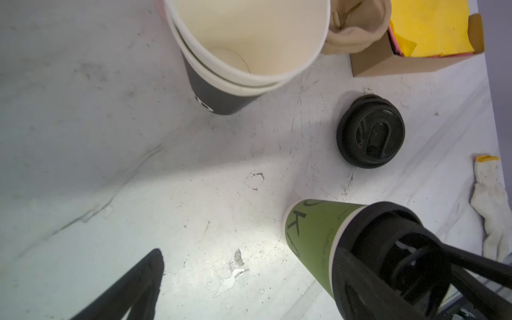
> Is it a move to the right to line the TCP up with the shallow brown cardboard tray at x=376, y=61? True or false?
True.
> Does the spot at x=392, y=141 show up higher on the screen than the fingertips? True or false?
True.
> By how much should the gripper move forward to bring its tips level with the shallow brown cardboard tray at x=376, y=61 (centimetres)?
20.0 cm.
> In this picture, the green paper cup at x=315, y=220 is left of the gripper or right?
Right.
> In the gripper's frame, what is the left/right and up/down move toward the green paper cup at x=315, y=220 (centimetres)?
Right by 5.8 cm / down by 3.4 cm.
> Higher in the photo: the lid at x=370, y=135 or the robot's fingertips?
The lid at x=370, y=135.
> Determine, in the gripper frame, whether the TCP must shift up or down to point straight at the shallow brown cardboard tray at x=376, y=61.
Up.
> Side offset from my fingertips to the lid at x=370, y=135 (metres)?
Right by 0.157 m.
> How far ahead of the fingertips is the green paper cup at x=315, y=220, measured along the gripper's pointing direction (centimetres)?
5.9 cm.
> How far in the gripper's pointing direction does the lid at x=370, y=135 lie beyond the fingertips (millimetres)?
162 mm.
